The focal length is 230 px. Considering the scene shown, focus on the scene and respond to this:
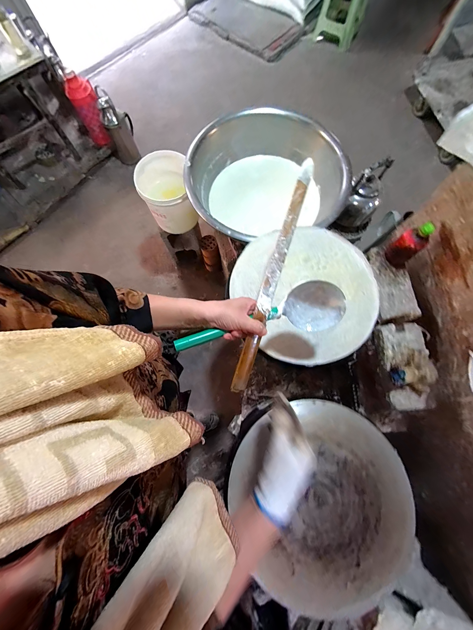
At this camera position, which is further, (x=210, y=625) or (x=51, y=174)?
(x=51, y=174)

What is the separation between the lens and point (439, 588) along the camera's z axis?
0.77 meters

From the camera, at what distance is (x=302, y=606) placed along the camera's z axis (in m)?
0.46

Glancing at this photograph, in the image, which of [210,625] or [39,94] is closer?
[210,625]

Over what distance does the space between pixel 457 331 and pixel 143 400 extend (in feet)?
2.82

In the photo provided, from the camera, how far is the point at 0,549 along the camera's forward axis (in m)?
0.11

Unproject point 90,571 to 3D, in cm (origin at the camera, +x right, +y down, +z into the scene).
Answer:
(-10.5, 18.5, 16.4)

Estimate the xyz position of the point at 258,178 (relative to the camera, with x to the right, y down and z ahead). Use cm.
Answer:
(10.1, -63.8, 106.4)

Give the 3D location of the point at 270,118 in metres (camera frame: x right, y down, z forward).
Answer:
(0.133, -0.777, 0.901)

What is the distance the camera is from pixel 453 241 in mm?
636

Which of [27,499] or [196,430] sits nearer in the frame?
[27,499]

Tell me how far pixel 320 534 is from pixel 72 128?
8.718 ft

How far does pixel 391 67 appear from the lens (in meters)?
1.79

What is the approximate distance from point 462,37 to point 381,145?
60.6 centimetres

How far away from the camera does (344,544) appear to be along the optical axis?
477 mm

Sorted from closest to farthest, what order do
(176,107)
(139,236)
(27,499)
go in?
(27,499)
(139,236)
(176,107)

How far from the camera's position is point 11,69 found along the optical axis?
1.12 meters

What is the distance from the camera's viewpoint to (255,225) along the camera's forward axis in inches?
44.41

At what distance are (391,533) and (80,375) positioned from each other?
2.225 feet

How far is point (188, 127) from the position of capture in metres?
2.09

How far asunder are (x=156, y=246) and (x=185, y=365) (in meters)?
0.87

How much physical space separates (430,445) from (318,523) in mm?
660

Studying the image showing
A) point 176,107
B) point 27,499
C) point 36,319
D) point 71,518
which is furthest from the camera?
point 176,107
